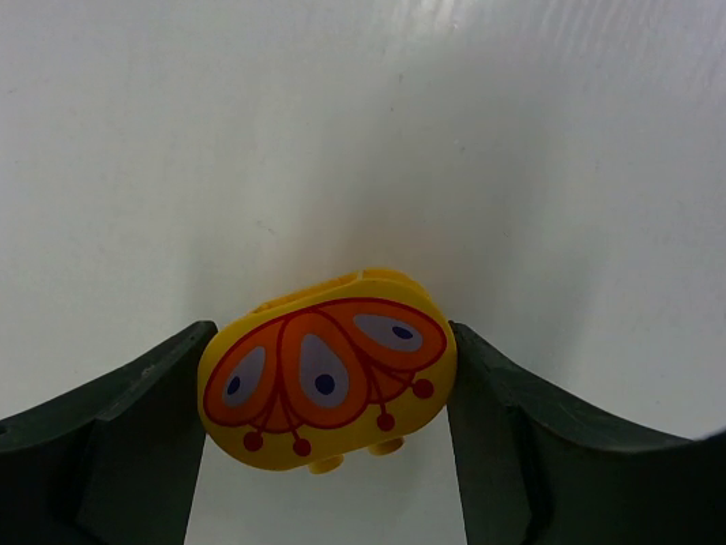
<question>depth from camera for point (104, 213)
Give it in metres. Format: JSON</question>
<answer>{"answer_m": 0.161}</answer>
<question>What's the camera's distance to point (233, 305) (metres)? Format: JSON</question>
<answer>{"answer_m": 0.166}</answer>
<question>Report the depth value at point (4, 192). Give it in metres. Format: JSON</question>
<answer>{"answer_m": 0.163}</answer>
